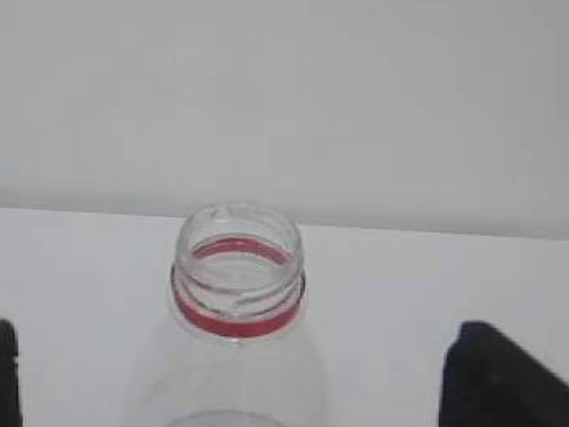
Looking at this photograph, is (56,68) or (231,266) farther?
(56,68)

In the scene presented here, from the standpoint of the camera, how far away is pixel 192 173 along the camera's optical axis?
0.54 m

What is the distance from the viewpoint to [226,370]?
0.604ft

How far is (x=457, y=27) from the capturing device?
1.536 feet

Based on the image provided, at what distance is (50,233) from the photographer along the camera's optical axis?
1.685 feet

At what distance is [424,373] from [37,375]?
207 mm

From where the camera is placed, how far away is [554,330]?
483 millimetres

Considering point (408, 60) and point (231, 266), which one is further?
point (408, 60)

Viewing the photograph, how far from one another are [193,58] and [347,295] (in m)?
0.17

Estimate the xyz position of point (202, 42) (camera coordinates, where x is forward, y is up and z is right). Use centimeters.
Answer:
(47.3, 10.2, -4.9)

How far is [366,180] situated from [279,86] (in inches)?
3.62

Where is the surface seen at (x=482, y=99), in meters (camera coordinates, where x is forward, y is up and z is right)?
(0.499, 0.069, 0.120)

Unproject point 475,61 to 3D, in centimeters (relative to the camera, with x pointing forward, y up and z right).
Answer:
(48.2, 8.9, 11.2)

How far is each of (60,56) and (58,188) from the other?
103 millimetres

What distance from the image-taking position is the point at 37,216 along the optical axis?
1.720 ft

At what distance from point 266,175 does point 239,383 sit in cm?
35.6

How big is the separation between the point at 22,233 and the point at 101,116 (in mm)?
91

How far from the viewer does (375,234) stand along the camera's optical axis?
54.0 centimetres

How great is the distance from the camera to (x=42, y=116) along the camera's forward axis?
1.660ft

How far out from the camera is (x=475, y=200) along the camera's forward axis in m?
0.55
